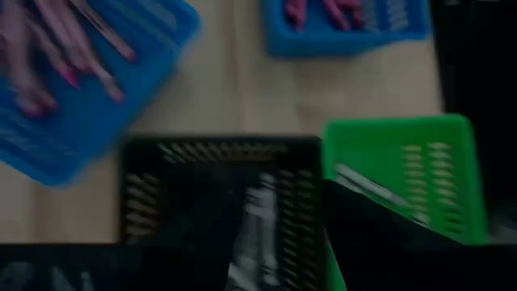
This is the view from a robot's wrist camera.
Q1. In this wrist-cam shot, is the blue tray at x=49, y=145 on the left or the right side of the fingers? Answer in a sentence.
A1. Compared with the jaws, the blue tray at x=49, y=145 is off to the left.

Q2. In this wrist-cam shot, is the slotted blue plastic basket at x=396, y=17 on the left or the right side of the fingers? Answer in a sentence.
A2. Compared with the jaws, the slotted blue plastic basket at x=396, y=17 is off to the right.

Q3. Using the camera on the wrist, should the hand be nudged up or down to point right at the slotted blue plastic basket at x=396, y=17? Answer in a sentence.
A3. Going by the hand-eye camera, the hand must shift toward the slotted blue plastic basket at x=396, y=17 up.

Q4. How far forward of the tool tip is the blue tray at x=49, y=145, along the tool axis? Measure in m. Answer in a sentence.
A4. Along the gripper's pointing direction, the blue tray at x=49, y=145 lies ahead of the fingertips by 0.045 m.

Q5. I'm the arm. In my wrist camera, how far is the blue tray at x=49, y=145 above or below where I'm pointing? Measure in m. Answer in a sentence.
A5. To line the gripper up with the blue tray at x=49, y=145 in its own frame, it must move 0.005 m up.

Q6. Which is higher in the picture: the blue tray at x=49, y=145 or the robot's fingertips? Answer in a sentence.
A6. In the picture, the blue tray at x=49, y=145 appears higher than the robot's fingertips.

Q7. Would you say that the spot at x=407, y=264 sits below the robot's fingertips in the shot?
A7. Yes.

